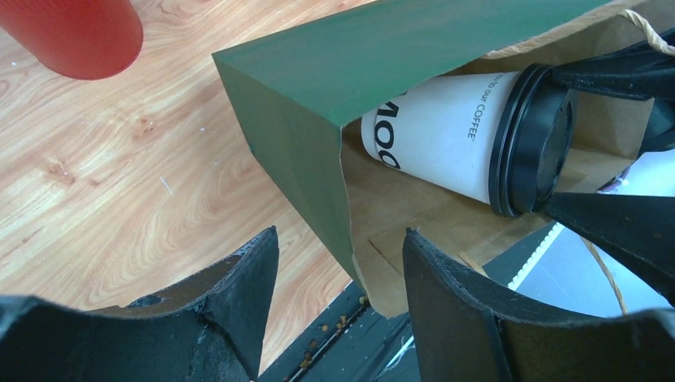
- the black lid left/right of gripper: right
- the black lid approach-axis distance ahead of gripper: 45mm
